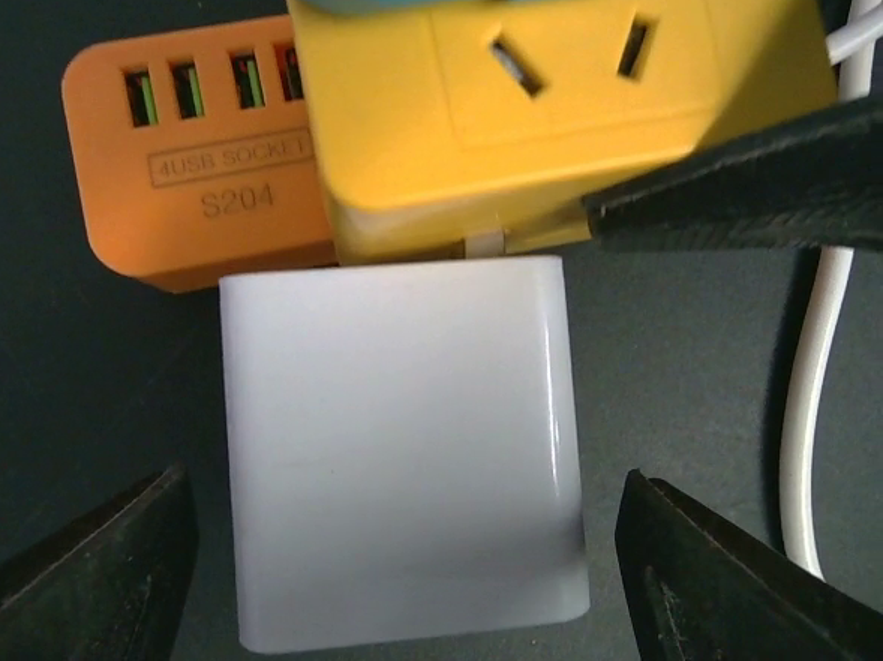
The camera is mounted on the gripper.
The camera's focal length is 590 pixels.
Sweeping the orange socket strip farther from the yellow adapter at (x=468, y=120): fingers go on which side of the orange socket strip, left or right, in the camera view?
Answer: right
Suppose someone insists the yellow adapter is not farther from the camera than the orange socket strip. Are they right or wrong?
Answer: right
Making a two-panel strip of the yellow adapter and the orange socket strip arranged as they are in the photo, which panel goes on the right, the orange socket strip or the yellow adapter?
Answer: the yellow adapter
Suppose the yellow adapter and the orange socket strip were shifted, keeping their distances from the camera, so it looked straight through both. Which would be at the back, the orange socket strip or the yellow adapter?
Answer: the orange socket strip
